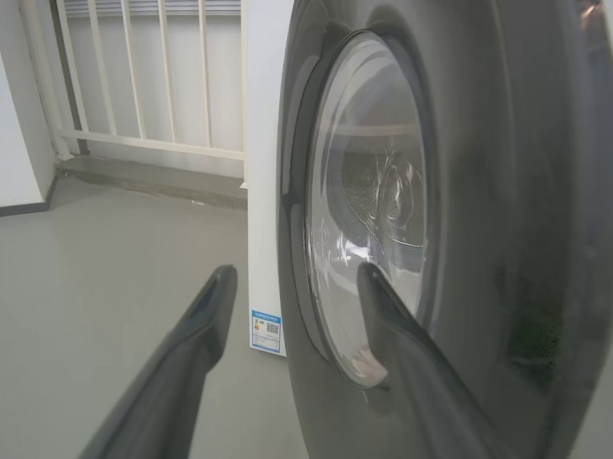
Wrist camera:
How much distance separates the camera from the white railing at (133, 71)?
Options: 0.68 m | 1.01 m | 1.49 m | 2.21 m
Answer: 1.49 m
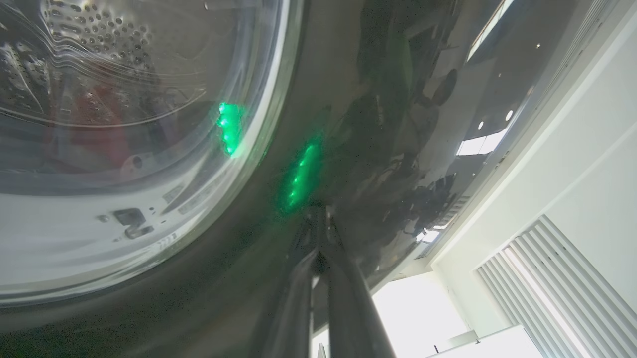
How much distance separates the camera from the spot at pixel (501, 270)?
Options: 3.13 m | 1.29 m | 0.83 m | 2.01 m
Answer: 2.01 m
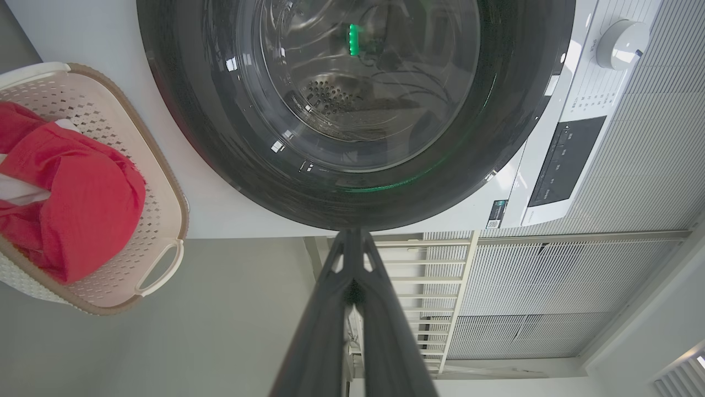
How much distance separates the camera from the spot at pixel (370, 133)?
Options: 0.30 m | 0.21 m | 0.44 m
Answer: 0.44 m
